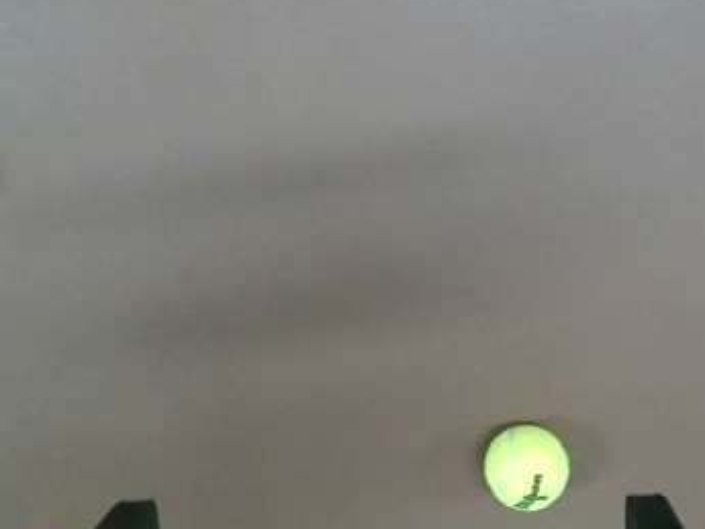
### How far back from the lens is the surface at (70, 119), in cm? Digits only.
65.0

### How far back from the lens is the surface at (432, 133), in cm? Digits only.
60.7

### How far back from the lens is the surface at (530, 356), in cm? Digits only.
65.0

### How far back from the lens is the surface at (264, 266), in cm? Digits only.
66.2

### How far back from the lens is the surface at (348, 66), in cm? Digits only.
60.1

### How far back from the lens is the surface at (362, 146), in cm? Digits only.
61.9

